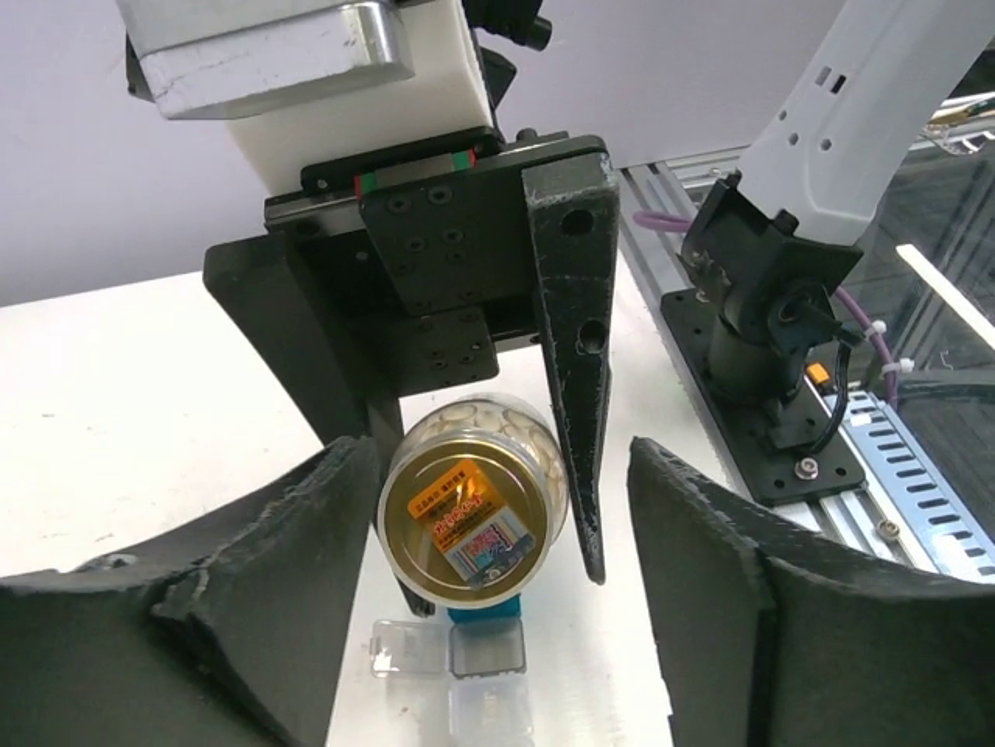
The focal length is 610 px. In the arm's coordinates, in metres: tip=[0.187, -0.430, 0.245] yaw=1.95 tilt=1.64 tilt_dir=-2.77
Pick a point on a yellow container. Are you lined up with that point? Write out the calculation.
Yellow container: pixel (471, 512)
Where the gripper would land if lowered straight down: (498, 453)
Offset right in the image: about -0.005 m
Offset up in the image: about -0.018 m
Image right, in the arm's axes = (cos(yaw), sin(yaw)) = (cos(1.95), sin(1.95)) = (-0.370, 0.929)
Image up, in the arm's axes = (-sin(yaw), cos(yaw)) = (-0.929, -0.370)
Move = offset right * image right + offset up * image up = -0.005 * (-0.370, 0.929) + (-0.018) * (-0.929, -0.370) = (0.019, 0.002) m
Goal = tip + move = (0.187, -0.430) + (0.019, 0.002) = (0.206, -0.428) m
Length of the move = sqrt(0.019^2 + 0.002^2) = 0.019 m
Lined up (within 0.02 m)? 0.019 < 0.02, so yes
